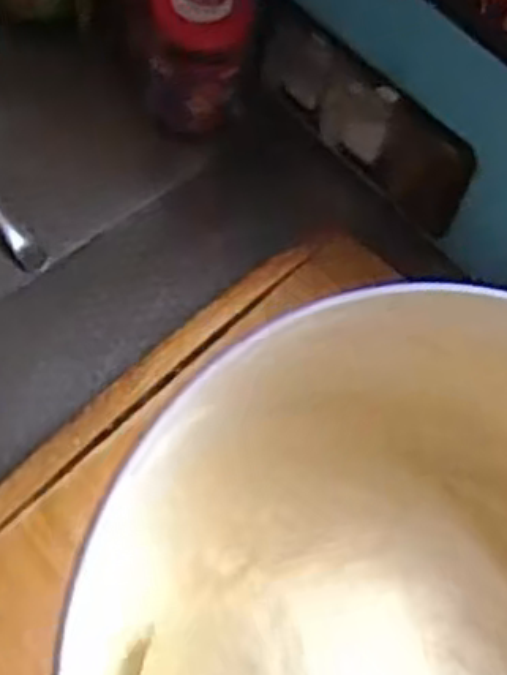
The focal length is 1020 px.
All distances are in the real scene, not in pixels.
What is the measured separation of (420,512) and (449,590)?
21 millimetres

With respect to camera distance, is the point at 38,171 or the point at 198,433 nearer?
the point at 198,433

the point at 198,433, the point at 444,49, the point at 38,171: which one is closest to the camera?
the point at 198,433

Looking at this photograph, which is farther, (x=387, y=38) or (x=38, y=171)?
(x=38, y=171)

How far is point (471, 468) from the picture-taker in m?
0.30

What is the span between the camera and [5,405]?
0.60 meters

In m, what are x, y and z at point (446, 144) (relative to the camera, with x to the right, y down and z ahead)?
(0.118, -0.118, 0.618)

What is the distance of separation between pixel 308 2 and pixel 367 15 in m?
0.05

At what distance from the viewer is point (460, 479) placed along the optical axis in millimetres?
300

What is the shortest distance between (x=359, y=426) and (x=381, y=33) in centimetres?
36.9

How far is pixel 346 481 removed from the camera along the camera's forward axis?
0.30m

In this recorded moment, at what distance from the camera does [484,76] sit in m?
0.56

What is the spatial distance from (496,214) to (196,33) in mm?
225

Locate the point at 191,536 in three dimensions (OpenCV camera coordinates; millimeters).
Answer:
(-17, 53, 288)

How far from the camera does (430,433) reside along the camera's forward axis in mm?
299

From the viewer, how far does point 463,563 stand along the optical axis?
292mm

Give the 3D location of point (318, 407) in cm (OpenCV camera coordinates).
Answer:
(1.8, 1.9, 29.5)

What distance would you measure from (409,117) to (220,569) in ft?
1.36

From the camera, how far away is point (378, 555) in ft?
0.94

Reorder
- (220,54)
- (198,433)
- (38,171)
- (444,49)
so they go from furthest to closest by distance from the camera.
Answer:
1. (38,171)
2. (220,54)
3. (444,49)
4. (198,433)

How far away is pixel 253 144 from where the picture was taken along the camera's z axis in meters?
0.88
